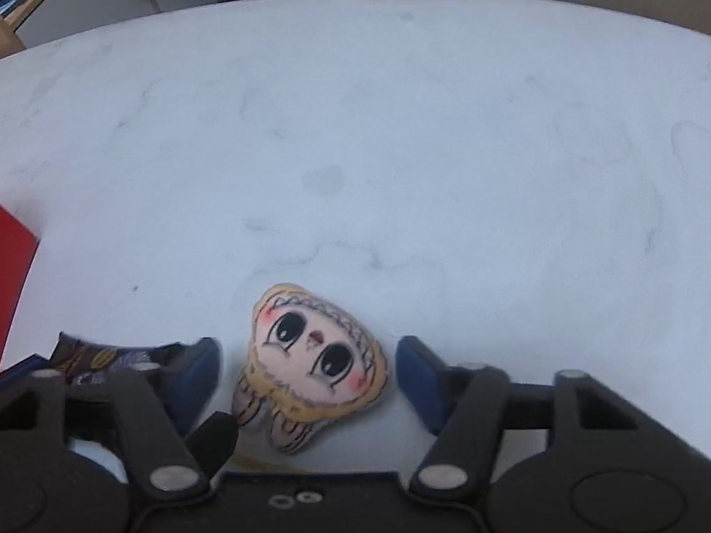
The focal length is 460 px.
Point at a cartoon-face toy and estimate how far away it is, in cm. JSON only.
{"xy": [314, 362], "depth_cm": 13.0}
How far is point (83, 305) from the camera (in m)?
0.214
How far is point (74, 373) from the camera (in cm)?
16.1
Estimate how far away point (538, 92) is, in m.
0.217
